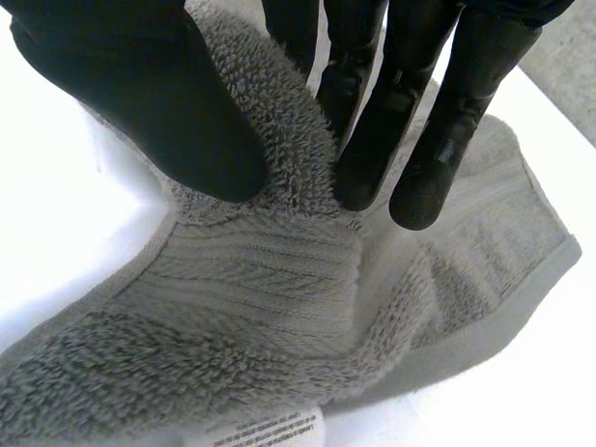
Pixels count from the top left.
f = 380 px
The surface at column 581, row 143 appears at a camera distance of 52 centimetres.
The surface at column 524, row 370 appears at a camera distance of 32 centimetres.
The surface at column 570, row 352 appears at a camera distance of 35 centimetres.
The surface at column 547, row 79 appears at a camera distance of 55 centimetres.
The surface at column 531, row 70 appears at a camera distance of 56 centimetres.
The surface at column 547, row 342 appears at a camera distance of 35 centimetres.
